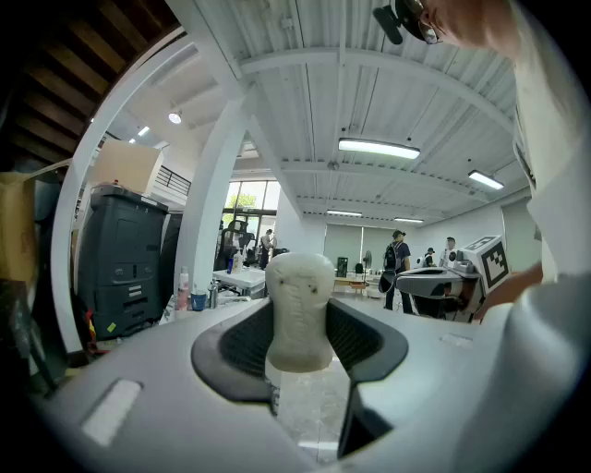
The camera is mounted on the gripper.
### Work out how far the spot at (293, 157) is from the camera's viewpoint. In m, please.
2.48 m from the camera.

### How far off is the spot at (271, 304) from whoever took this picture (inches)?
The depth is 4 in.

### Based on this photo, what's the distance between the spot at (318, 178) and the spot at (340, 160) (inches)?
Approximately 34 in.

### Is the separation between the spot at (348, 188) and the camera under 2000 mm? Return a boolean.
False

